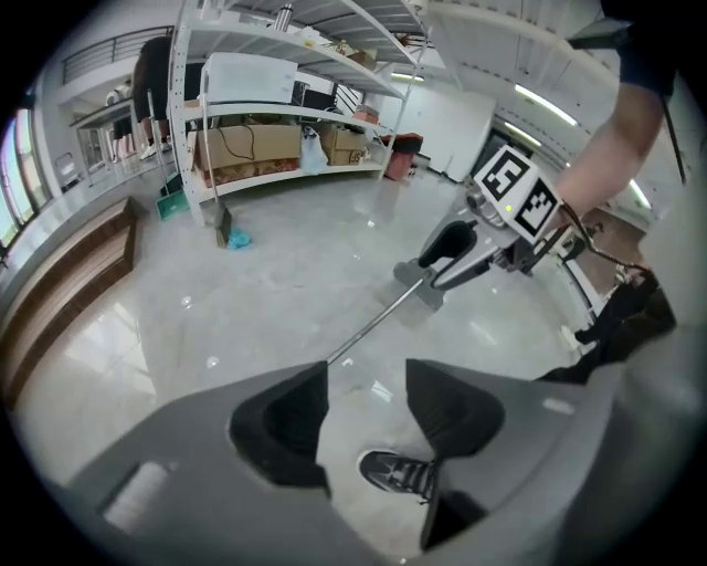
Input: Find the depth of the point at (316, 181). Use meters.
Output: Somewhere near 1.380 meters.
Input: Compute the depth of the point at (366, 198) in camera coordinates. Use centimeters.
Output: The camera is 134.0 centimeters from the point at (366, 198).
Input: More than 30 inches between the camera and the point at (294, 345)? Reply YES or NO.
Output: NO
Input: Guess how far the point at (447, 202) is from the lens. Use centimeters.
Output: Estimated at 202.7 centimeters.
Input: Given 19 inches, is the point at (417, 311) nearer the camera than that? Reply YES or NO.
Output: NO
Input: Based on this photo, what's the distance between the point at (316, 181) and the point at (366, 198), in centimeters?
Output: It's about 50.0 centimeters.
